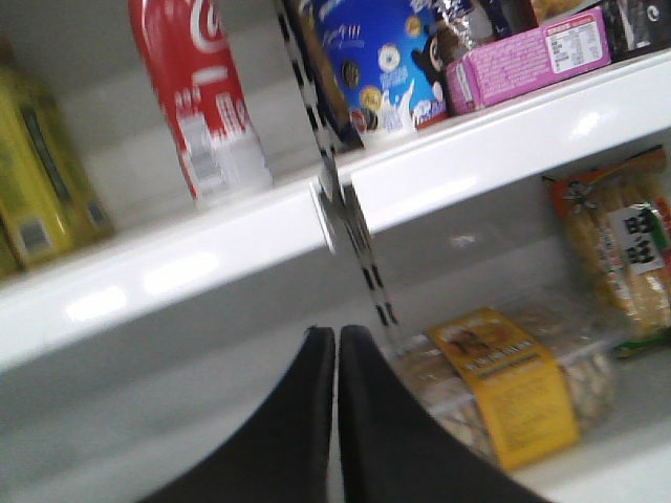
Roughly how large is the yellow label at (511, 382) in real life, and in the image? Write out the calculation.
Physical size ~ 14.8 cm
Edge pixels: (473, 313), (549, 451)
Size in the image = sqrt((549 - 473)**2 + (451 - 313)**2) = 158 px
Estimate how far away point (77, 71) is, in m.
0.585
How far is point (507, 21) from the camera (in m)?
0.516
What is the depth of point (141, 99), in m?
0.592
